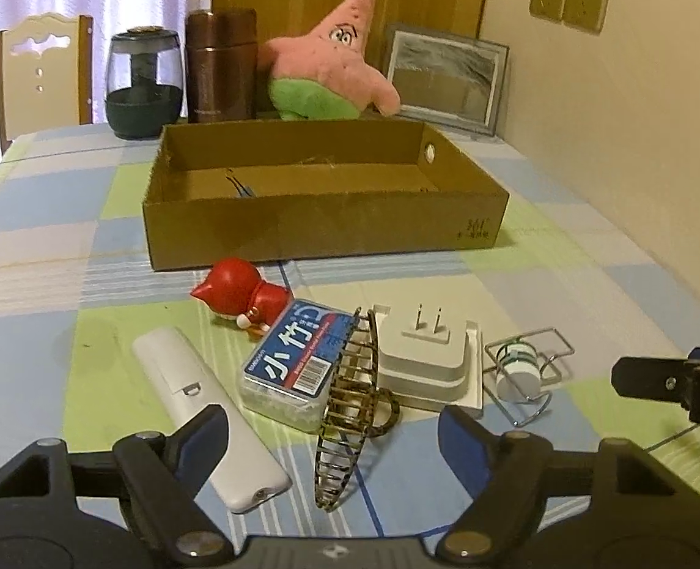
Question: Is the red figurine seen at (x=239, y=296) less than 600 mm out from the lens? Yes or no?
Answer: Yes

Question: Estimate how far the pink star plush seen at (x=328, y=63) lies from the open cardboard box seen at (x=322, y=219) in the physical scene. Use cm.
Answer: Looks like 35.8 cm.

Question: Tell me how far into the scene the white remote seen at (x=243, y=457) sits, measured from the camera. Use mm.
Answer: Close to 236 mm.

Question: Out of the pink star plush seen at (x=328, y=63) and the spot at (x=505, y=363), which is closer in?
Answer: The spot at (x=505, y=363) is closest.

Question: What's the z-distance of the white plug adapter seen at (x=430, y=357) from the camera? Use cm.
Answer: 28.2 cm or so.

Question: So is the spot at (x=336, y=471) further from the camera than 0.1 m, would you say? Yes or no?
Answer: Yes

